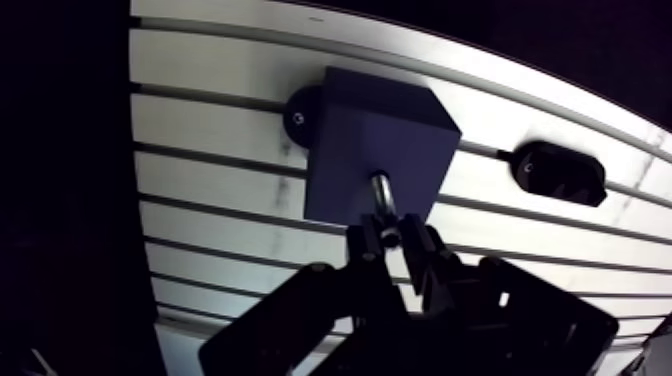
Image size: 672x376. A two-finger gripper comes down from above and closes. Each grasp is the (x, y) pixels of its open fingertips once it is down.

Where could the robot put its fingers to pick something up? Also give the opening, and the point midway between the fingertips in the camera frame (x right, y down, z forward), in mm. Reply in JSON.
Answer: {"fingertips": [[550, 205], [570, 137]], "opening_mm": 67, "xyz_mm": [201, -16, 277]}

